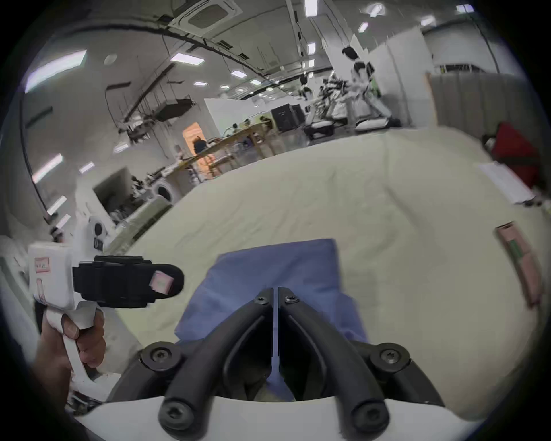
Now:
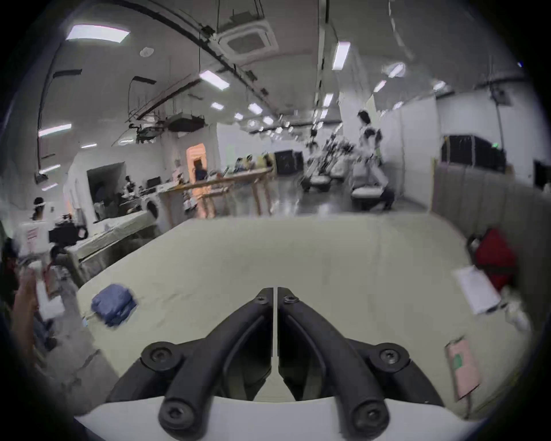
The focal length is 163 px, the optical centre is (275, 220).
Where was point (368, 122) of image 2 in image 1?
[355, 57]
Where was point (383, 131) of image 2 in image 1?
[374, 64]
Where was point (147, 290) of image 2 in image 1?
[159, 248]
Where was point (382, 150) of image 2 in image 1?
[378, 83]
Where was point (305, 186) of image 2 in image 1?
[308, 133]
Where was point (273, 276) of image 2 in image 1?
[275, 195]
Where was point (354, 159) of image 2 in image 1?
[352, 97]
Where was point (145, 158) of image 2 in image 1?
[144, 155]
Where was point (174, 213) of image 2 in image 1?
[184, 192]
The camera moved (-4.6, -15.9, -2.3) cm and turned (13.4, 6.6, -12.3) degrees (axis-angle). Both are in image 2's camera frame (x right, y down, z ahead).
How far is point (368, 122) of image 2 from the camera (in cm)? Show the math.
Same point in image 1: (355, 57)
Lens distortion: too large to triangulate
Depth by eye ≈ 190.5 cm
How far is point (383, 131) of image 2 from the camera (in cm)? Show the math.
Same point in image 1: (374, 64)
Lens distortion: too large to triangulate
Depth by eye ≈ 281.1 cm
